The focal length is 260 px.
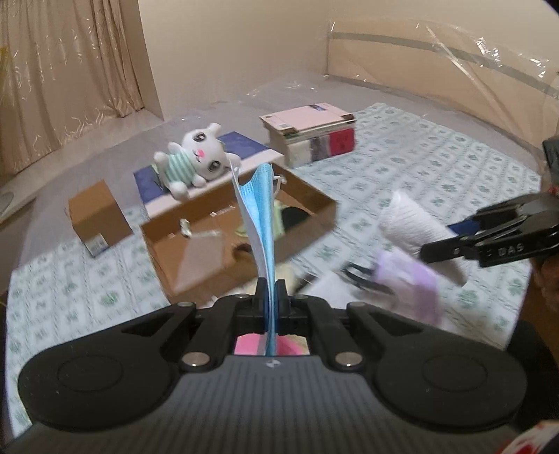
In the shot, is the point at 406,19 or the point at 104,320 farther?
the point at 406,19

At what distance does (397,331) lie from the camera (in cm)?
7.5

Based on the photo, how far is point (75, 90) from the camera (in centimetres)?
130.7

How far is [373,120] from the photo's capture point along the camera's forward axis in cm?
93.0

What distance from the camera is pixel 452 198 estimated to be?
1.762ft

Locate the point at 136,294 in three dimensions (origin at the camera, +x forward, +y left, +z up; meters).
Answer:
(0.429, 0.254, -0.136)

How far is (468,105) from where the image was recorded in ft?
3.20

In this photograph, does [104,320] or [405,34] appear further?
[405,34]

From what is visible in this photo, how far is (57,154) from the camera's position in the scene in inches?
51.55

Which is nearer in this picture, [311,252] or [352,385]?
[352,385]

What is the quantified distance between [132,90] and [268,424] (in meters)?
2.06

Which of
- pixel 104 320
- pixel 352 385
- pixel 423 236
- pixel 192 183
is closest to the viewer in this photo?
pixel 352 385

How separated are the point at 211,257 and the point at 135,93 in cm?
172.2

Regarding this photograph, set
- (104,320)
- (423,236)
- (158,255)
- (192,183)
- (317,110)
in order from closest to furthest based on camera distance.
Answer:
(423,236)
(104,320)
(158,255)
(192,183)
(317,110)

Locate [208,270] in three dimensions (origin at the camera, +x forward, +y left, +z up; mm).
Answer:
(455, 114, -88)

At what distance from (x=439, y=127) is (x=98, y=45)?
2136 mm

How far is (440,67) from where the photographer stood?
1.01 meters

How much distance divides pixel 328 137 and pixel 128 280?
616 mm

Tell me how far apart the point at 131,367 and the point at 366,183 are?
0.63 metres

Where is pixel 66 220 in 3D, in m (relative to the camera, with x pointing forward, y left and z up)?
(0.631, 0.646, 0.002)

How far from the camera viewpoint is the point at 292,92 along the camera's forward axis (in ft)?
4.33

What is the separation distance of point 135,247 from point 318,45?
1743 millimetres

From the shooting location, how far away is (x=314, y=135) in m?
0.68
